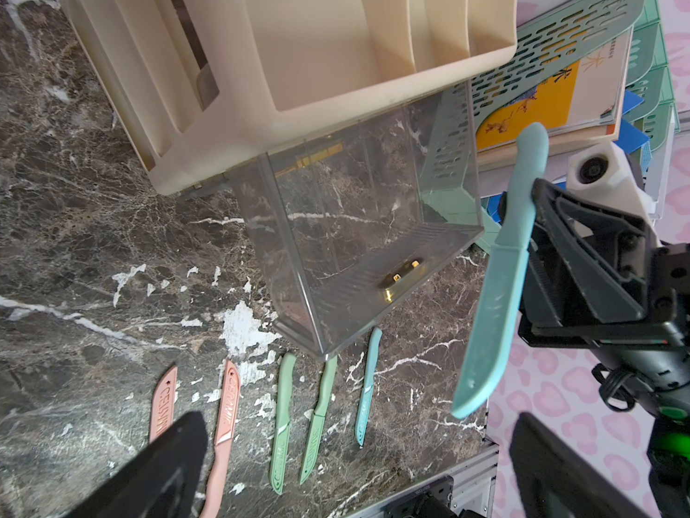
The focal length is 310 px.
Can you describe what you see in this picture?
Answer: A black robot gripper holds a light blue plastic knife near a cream organizer with an open clear drawer, while pink, green and blue knives lie on a dark marbled surface.
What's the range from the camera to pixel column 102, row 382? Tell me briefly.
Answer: Depth: 30 centimeters.
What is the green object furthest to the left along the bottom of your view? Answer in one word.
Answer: Knife
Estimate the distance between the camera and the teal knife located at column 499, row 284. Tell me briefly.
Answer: Depth: 15 centimeters.
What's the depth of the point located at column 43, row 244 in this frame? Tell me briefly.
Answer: 27 centimeters or so.
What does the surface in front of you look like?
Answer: It is a dark brown marble-patterned surface with white veins and pale worn patches.
